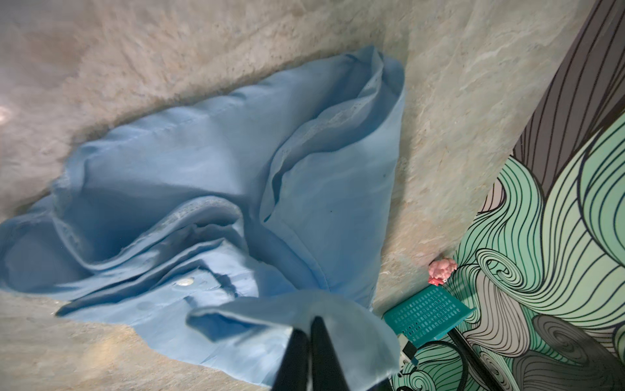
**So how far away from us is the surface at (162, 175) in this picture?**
0.117m

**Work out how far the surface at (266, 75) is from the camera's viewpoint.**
0.115m

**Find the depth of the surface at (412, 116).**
0.182m

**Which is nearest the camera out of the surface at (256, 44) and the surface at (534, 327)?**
the surface at (256, 44)

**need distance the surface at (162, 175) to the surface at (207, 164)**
0.023m

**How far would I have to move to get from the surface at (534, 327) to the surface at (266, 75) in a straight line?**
0.744m

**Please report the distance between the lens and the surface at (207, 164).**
0.122m

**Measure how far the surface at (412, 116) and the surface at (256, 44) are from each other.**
0.136m

